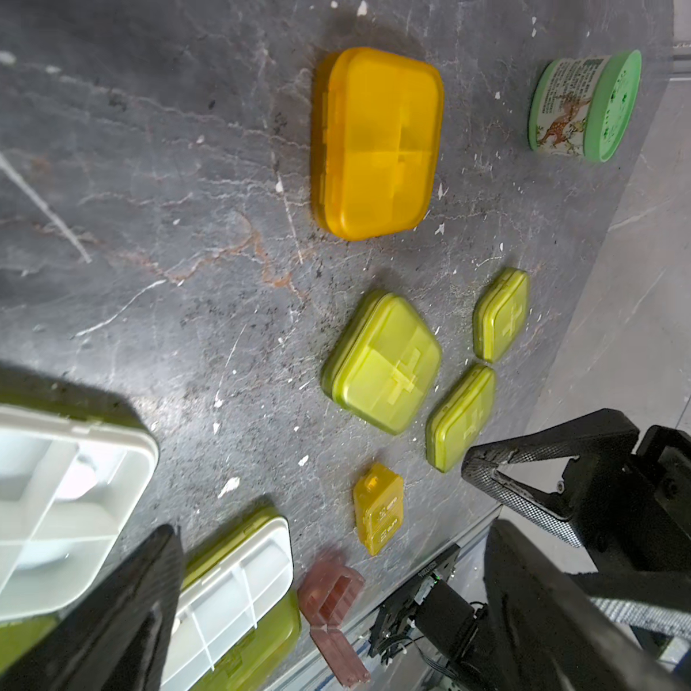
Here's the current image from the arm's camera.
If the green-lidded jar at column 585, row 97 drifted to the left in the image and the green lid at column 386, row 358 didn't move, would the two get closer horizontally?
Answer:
yes
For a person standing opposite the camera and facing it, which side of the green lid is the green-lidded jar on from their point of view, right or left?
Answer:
left
